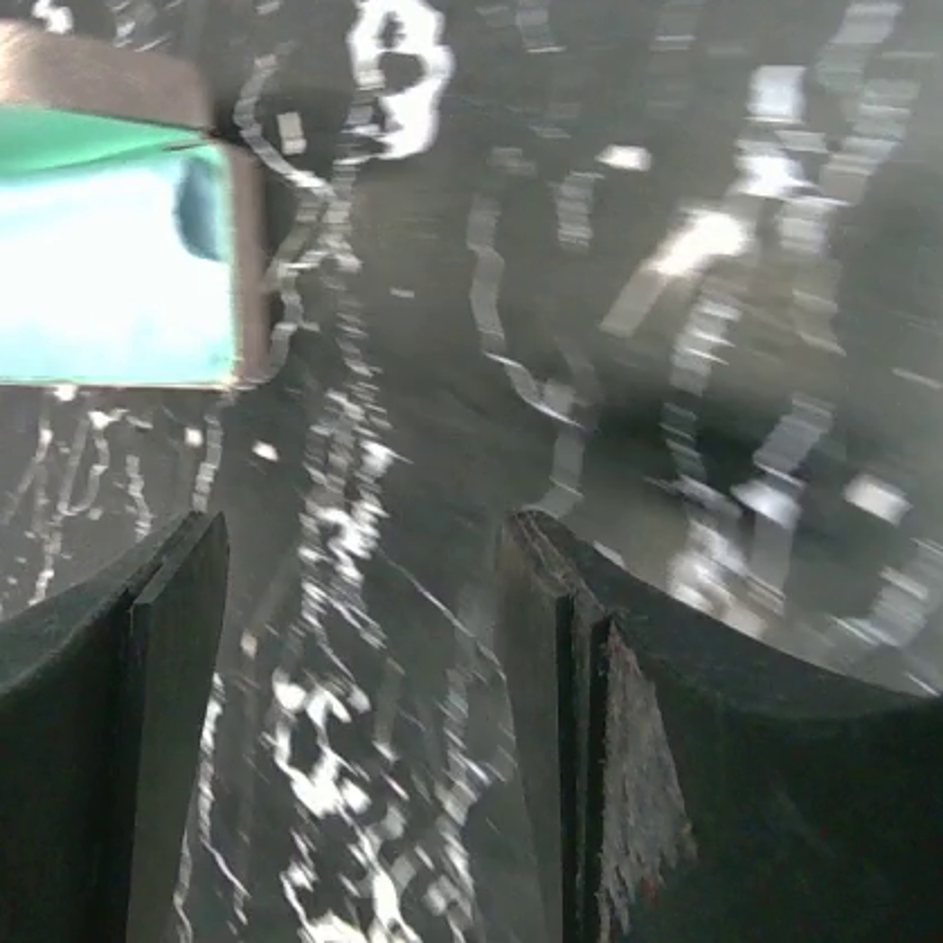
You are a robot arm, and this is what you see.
### Does the light-blue cloth located at <86, 273> appear on the right-hand side relative to the gripper? (Y/N)
N

### how far in front of the tool tip is the light-blue cloth located at <86, 273>, along the approach
Measure in m. Number only.
0.124

